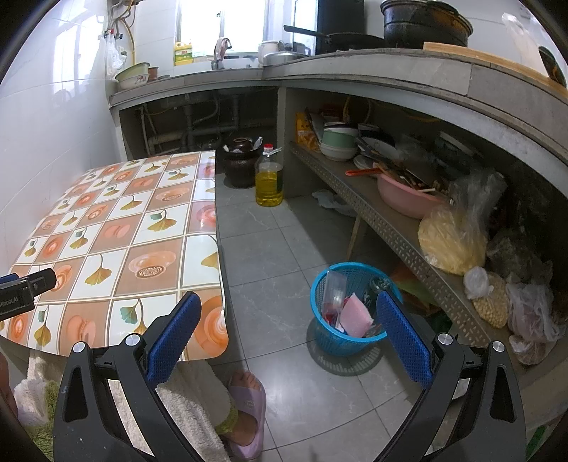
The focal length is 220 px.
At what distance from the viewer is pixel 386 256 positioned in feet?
3.092

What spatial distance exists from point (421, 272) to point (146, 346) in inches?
20.73

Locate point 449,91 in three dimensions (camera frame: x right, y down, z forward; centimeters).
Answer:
(23.8, -21.5, 20.6)

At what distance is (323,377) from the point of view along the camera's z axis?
0.547m

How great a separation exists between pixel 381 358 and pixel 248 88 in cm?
155.0

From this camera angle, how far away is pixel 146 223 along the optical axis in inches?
12.34

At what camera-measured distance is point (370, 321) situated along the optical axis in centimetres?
44.6

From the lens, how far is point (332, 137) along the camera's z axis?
2.655ft

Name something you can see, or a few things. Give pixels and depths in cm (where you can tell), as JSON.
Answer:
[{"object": "perforated grey shelf", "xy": [391, 231], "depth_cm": 53.0}, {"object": "round blue plastic mesh basket", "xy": [321, 338]}, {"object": "lilac slipper", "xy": [249, 402], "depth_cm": 43.1}, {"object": "dark clay jar", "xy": [241, 162], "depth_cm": 127.0}, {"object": "pink wrapper", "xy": [355, 315], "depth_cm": 49.6}]

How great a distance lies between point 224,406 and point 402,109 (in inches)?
48.71

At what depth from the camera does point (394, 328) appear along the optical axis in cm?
8.8

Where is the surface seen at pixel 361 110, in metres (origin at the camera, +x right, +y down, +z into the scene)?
(0.402, -0.709, 1.051)

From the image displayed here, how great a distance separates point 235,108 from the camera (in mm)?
1296

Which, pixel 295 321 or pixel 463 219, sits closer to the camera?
pixel 463 219

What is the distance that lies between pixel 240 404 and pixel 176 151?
168.1cm

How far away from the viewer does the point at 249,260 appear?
0.918 metres

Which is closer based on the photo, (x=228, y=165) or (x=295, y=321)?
(x=295, y=321)

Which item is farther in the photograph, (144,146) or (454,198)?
(144,146)
